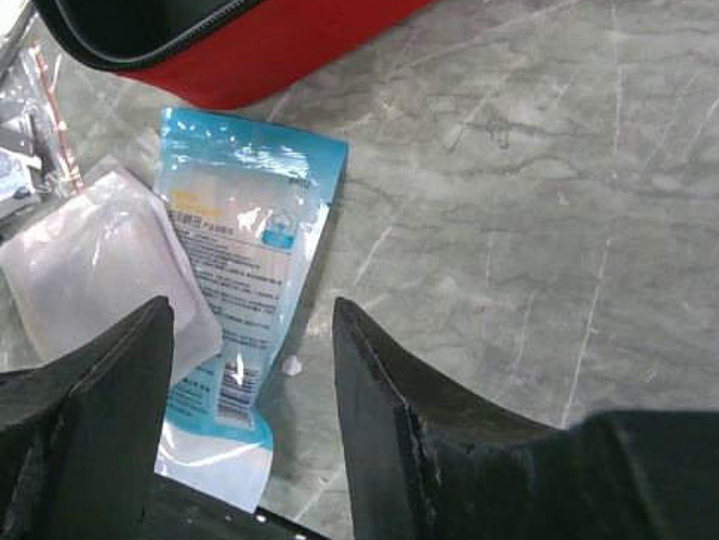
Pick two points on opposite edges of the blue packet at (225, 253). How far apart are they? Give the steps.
Physical size ≈ 17.5 cm
Edge pixels: (171, 476), (257, 123)
Size in the image = √((257 − 171)² + (476 − 123)²) = 363 px
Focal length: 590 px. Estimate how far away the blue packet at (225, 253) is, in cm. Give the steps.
Depth = focal length × physical size / size in the image = 590 × 17.5 / 363 = 28.4 cm
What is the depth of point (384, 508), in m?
0.078
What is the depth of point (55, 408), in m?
0.078
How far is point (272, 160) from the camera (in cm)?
27.0
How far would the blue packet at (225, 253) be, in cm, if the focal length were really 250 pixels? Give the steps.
Depth = focal length × physical size / size in the image = 250 × 17.5 / 363 = 12.1 cm
